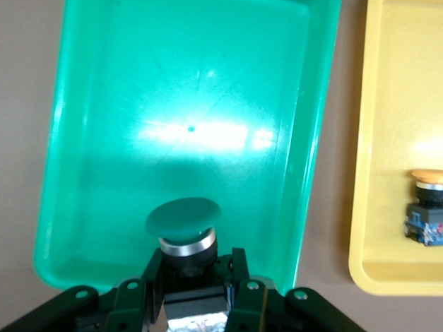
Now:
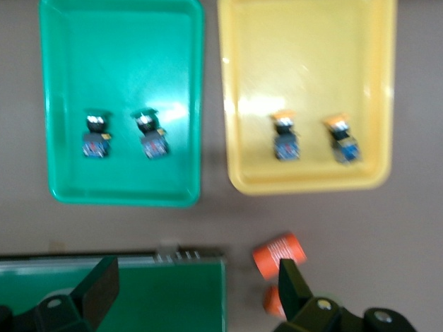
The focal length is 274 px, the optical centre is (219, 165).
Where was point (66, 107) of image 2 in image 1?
[86, 120]
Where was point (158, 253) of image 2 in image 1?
out of view
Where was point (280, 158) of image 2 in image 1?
[425, 243]
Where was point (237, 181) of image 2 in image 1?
[359, 271]
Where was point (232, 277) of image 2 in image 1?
out of view
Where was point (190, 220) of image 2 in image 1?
hidden
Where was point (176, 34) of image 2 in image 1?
[286, 31]
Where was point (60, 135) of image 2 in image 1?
[69, 165]
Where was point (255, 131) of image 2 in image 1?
[382, 193]
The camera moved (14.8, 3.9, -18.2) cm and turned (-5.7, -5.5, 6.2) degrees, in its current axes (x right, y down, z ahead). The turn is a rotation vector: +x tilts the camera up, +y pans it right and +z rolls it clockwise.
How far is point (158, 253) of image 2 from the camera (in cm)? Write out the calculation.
Same point in image 1: out of view, so can't triangulate
Depth ≈ 46.8 cm
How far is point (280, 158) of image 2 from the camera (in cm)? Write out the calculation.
Same point in image 1: (425, 243)
Lens distortion: small
Corrected for the turn = (425, 243) rotated by (5.7, 5.5, -6.2) degrees = (471, 194)
Disparity in x = 471 - 280 = 191 px
Pixels from centre = 471 - 219 = 252 px
Depth = (focal length * move right - pixels from centre * move ahead) / disparity = (274 * 14.8 - 252 * (-18.2)) / 191 = (4055.2 - (-4586.4)) / 191 = 8641.6 / 191 = 45.2 cm
